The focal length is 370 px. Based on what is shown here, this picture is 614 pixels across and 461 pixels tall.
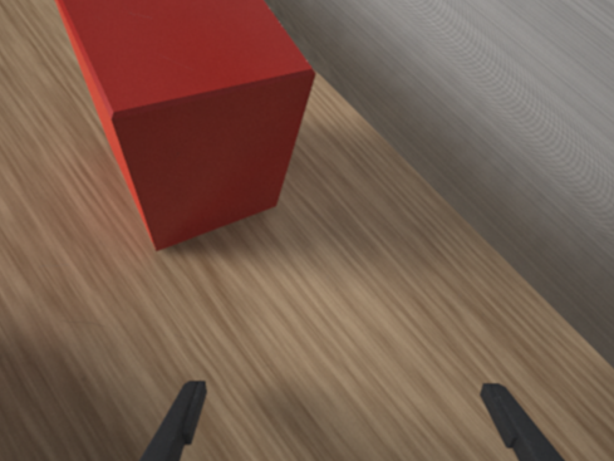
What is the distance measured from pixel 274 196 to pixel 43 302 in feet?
0.277

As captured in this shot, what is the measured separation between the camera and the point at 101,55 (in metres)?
0.079

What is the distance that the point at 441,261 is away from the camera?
0.159 metres

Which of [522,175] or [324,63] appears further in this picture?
[324,63]

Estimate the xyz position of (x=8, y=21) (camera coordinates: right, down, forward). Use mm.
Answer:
(-135, -94, 164)

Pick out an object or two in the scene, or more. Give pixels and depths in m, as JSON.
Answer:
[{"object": "block", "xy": [191, 99], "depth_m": 0.080}]

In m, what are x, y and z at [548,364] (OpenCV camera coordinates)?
(0.097, 0.054, 0.148)

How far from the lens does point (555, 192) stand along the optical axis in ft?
1.289

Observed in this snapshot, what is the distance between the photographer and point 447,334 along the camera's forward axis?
0.144 meters

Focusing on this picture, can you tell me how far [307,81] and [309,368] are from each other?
9.2cm

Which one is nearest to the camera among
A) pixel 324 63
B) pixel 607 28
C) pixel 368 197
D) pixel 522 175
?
pixel 368 197

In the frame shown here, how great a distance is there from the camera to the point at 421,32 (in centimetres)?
41.2

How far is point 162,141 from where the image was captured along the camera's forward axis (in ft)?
0.282

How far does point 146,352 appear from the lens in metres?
0.117

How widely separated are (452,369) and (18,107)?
0.199m

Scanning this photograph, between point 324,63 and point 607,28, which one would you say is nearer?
point 607,28

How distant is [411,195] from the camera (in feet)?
0.563

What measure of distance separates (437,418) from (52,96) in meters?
0.196
